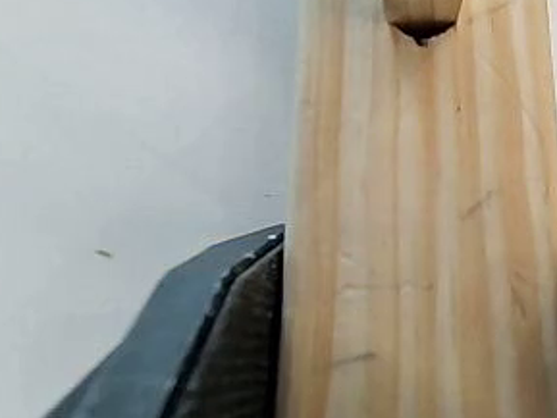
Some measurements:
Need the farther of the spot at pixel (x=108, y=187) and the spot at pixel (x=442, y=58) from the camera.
spot at pixel (x=108, y=187)

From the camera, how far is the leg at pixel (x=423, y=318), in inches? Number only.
3.1

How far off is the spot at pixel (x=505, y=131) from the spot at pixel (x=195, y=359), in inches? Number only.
2.2

